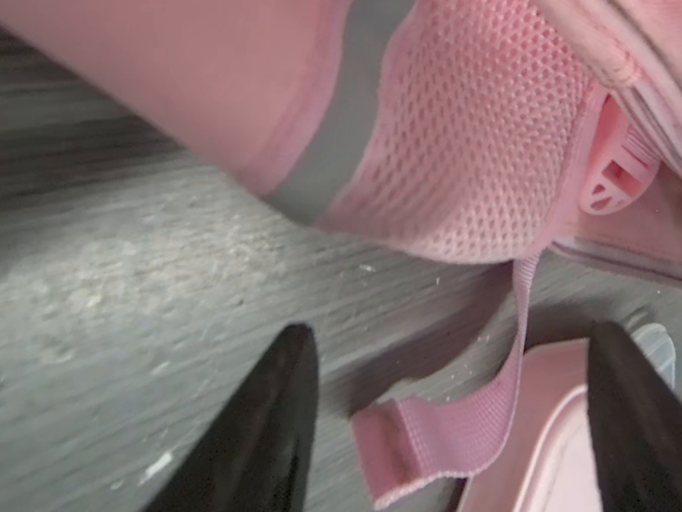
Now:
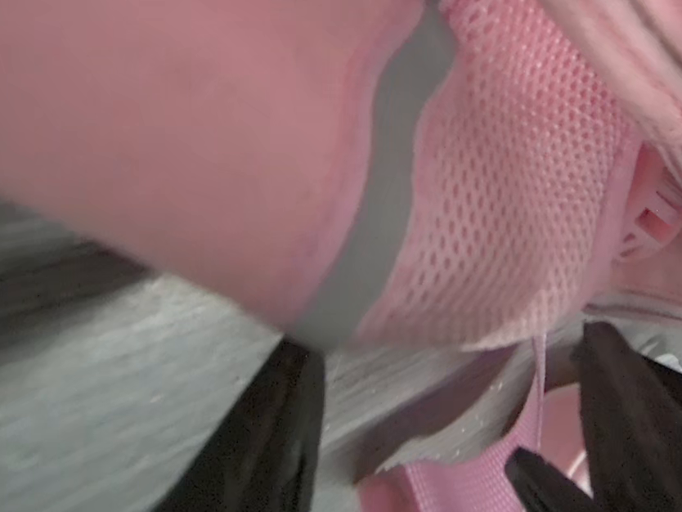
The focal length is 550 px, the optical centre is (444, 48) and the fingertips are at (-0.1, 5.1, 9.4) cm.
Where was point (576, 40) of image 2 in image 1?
out of view
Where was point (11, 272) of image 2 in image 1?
[23, 157]
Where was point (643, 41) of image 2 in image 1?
out of view
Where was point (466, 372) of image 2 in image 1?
[454, 321]
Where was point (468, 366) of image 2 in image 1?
[456, 314]
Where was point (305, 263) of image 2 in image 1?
[284, 141]
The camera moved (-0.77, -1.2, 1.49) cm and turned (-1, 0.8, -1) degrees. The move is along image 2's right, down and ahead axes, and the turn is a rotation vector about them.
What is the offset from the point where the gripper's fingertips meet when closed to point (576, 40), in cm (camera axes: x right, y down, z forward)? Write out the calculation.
Match in image 1: out of view, so can't triangulate
Depth by eye ≈ 8.5 cm
Right of the camera = (x − centre x) × depth / focal length = (576 − 444) × 8.5 / 550 = 2.0 cm
Down from the camera = (y − centre y) × depth / focal length = (40 − 48) × 8.5 / 550 = -0.1 cm
From the fingertips = (right, down, depth) − fingertips = (2.0, -0.1, 8.5) − (-0.1, 5.1, 9.4) = (2.1, -5.2, -0.9) cm
Between the fingers? no
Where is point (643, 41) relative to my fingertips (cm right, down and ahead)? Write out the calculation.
Match in image 1: out of view, so can't triangulate
Depth by eye ≈ 8.9 cm
Right of the camera = (x − centre x) × depth / focal length = (643 − 444) × 8.9 / 550 = 3.2 cm
Down from the camera = (y − centre y) × depth / focal length = (41 − 48) × 8.9 / 550 = -0.1 cm
From the fingertips = (right, down, depth) − fingertips = (3.2, -0.1, 8.9) − (-0.1, 5.1, 9.4) = (3.3, -5.2, -0.5) cm
Between the fingers? no
